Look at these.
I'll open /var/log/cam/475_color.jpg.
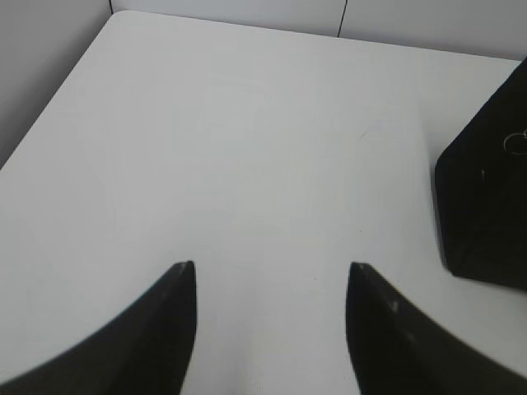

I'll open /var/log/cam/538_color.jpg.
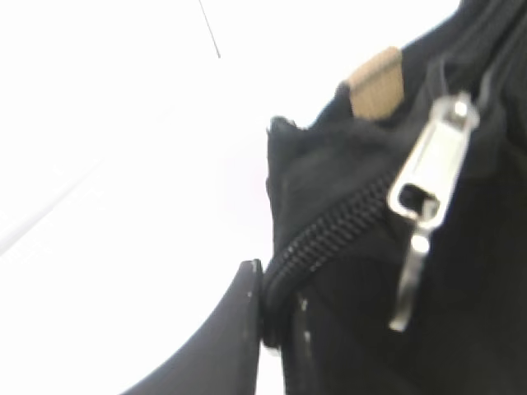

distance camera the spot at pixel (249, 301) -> 9.2 centimeters
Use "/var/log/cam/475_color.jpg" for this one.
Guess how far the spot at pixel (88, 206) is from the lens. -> 40.0 centimeters
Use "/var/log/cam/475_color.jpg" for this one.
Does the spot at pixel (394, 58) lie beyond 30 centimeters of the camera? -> yes
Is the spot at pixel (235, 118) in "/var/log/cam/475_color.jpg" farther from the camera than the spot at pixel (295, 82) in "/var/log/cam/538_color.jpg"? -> yes
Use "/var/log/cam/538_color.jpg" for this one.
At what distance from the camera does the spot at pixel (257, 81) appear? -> 39.8 centimeters
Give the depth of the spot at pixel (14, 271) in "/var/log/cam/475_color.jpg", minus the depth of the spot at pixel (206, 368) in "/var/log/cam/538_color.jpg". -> 28.1 centimeters
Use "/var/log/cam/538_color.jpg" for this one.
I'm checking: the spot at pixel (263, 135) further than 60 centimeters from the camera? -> no
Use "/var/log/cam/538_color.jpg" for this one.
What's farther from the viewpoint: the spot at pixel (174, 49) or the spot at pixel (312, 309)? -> the spot at pixel (174, 49)
